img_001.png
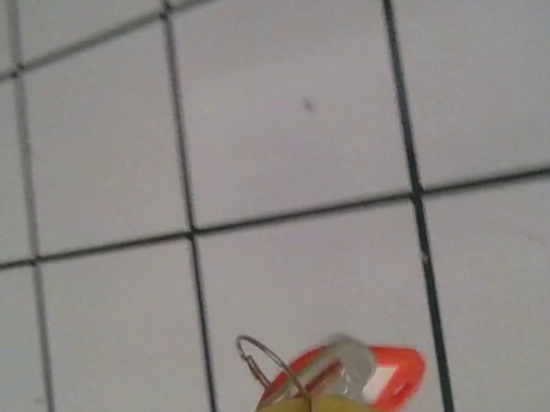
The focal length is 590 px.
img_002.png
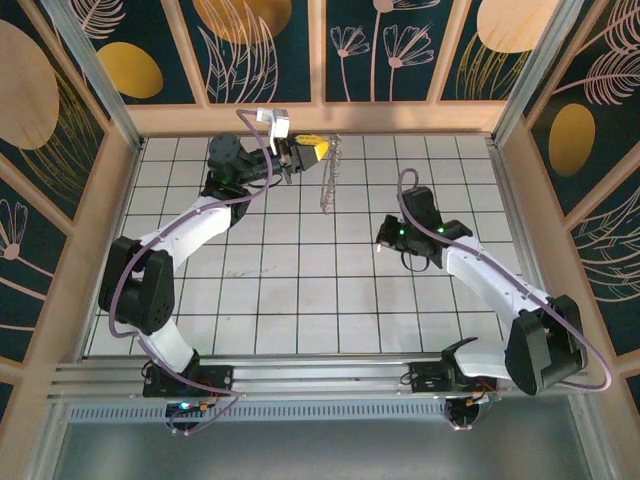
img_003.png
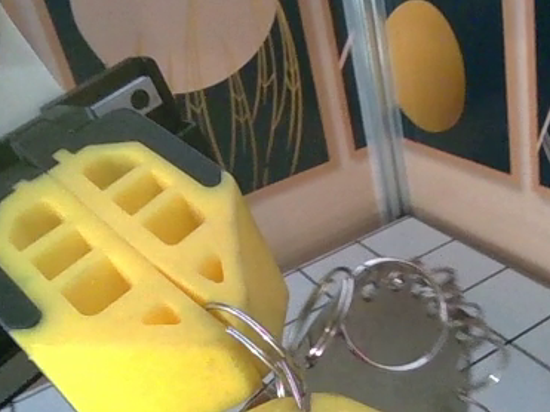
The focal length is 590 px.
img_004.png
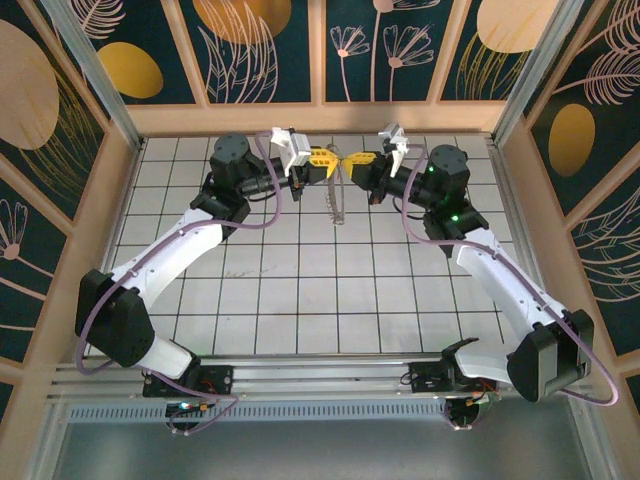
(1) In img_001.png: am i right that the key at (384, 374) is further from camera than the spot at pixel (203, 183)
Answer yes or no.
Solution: no
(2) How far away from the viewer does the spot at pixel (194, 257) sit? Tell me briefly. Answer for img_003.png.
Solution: Somewhere near 10.6 cm.
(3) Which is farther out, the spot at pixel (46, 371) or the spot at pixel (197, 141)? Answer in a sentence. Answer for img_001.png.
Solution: The spot at pixel (46, 371) lies farther out.
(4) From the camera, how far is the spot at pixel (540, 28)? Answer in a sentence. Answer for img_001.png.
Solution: It's roughly 18.9 cm from the lens.
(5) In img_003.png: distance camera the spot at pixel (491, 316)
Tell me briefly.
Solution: Approximately 65.1 cm.
